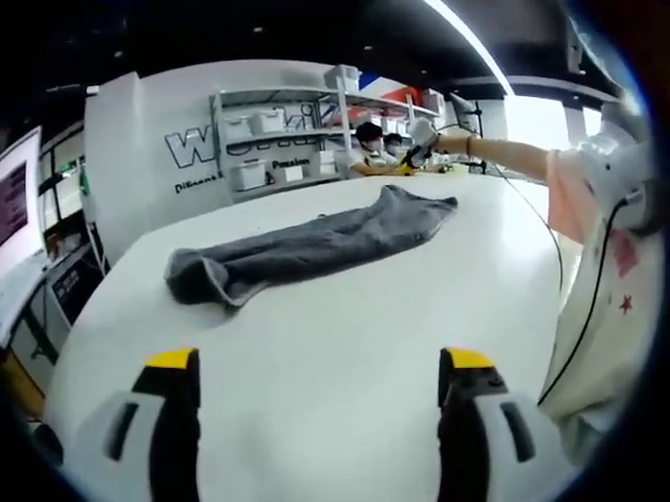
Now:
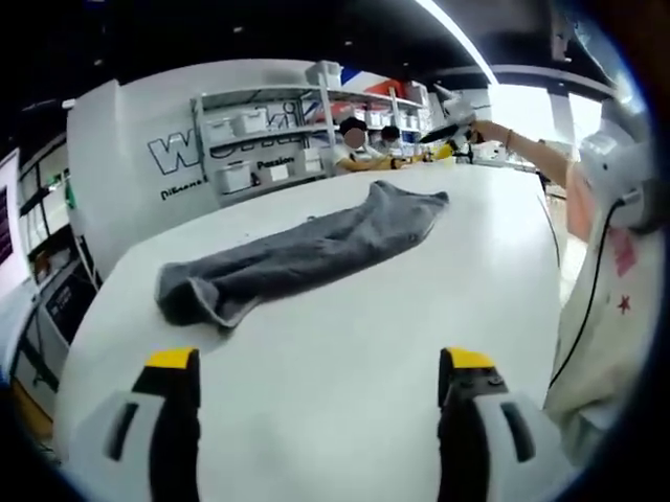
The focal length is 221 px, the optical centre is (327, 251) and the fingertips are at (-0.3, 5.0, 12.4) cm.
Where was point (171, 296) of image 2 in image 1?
[182, 275]
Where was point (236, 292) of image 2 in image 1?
[246, 274]
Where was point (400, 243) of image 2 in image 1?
[406, 241]
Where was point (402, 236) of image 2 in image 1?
[408, 235]
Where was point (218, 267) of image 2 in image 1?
[229, 252]
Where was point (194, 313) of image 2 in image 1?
[203, 290]
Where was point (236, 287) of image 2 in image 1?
[245, 269]
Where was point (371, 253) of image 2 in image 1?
[377, 249]
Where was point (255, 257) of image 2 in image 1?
[266, 246]
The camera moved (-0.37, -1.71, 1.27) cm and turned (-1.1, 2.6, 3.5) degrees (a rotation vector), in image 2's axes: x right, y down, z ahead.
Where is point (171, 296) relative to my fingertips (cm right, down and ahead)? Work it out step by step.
In image 1: (182, 275)
Lens distortion: too large to triangulate
Depth ~ 22.5 cm
Right of the camera ~ -19.9 cm
Down from the camera ~ 5.7 cm
From the fingertips = (right, down, depth) - fingertips = (-19.9, 5.7, 22.5) - (-0.3, 5.0, 12.4) = (-19.6, 0.7, 10.1) cm
Between the fingers? no
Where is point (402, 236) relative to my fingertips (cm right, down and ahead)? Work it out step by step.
In image 1: (408, 235)
Lens distortion: small
With the camera's turn undone = (408, 235) rotated by (1.1, -2.6, -3.5) degrees = (396, 226)
Disparity in y = 226 - 236 = -10 px
Pixels from centre = 226 - 251 = -25 px
Depth = (focal length * move down - pixels from centre * move ahead) / disparity = (221 * (-1.71) - (-25) * 1.27) / (-10) = (-377.91 - (-31.75)) / (-10) = -346.16 / (-10) = 34.6 cm
Right of the camera ~ 12.2 cm
Down from the camera ~ -2.4 cm
From the fingertips = (right, down, depth) - fingertips = (12.2, -2.4, 34.6) - (-0.3, 5.0, 12.4) = (12.5, -7.4, 22.2) cm
Between the fingers? no
